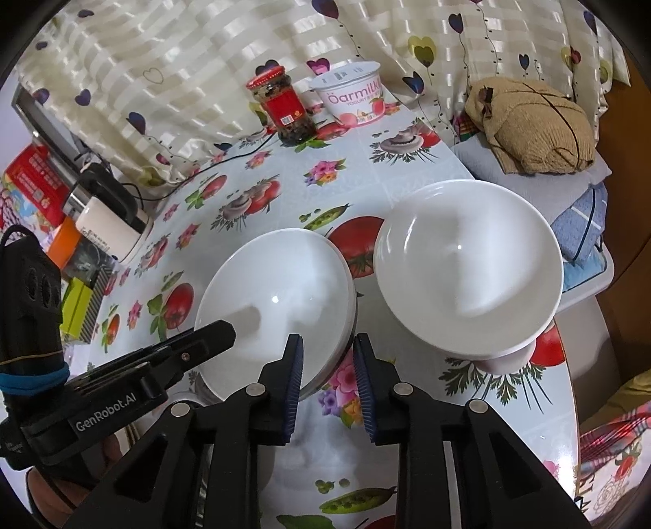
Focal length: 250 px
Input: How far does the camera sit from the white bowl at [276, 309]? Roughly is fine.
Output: roughly 17 cm
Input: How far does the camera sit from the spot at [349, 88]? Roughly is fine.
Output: roughly 27 cm
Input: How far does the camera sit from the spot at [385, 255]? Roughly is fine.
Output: roughly 14 cm
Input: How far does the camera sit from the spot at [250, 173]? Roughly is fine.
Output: roughly 38 cm
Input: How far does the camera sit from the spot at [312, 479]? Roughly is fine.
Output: roughly 14 cm
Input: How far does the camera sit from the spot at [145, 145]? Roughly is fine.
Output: roughly 43 cm
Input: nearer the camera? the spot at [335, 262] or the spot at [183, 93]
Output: the spot at [335, 262]
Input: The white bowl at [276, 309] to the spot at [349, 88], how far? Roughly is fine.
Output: roughly 31 cm
